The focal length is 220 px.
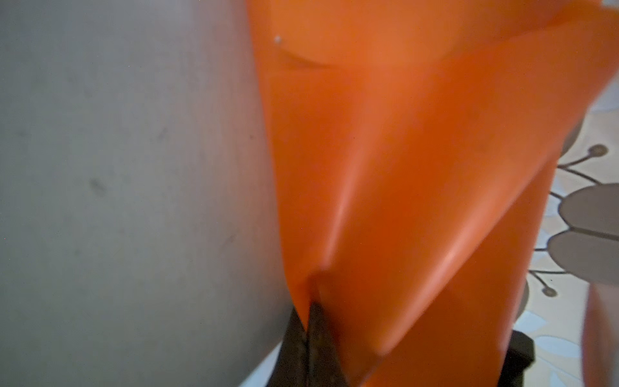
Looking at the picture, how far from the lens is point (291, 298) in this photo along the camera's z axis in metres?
0.086

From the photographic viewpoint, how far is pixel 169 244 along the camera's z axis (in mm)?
53

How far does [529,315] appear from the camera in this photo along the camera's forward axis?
1.340 ft

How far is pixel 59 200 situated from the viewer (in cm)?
3.9

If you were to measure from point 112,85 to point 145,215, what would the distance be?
24mm

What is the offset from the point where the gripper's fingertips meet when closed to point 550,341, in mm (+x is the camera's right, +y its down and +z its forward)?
(447, 203, 302)

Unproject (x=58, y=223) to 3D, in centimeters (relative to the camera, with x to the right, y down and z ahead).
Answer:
(-4.5, 0.5, 3.9)

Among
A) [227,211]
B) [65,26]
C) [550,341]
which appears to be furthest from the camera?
[550,341]

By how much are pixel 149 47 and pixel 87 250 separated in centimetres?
3.9

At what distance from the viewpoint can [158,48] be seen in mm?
43

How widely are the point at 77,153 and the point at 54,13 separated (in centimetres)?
2.1

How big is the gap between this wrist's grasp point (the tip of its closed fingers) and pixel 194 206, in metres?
0.068

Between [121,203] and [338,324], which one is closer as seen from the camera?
[121,203]

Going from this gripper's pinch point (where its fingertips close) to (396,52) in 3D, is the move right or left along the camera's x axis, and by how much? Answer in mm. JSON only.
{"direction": "right", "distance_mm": 23}

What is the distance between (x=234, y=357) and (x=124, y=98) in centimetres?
7.7

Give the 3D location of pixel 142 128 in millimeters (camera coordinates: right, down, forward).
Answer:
(-34, -12, 44)

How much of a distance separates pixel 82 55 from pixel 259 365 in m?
0.098

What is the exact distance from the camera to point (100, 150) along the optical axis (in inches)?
1.61

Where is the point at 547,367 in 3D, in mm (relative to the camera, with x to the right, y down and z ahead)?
(452, 307, 407)

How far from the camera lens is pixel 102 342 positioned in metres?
0.048

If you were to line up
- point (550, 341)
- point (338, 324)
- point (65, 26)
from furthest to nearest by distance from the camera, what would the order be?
point (550, 341)
point (338, 324)
point (65, 26)

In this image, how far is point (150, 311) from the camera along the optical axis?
53 mm

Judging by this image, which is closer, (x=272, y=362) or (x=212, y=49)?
(x=212, y=49)

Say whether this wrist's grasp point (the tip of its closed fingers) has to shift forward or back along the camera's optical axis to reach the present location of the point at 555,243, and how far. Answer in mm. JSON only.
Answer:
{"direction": "forward", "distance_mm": 271}

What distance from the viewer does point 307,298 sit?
8.4cm
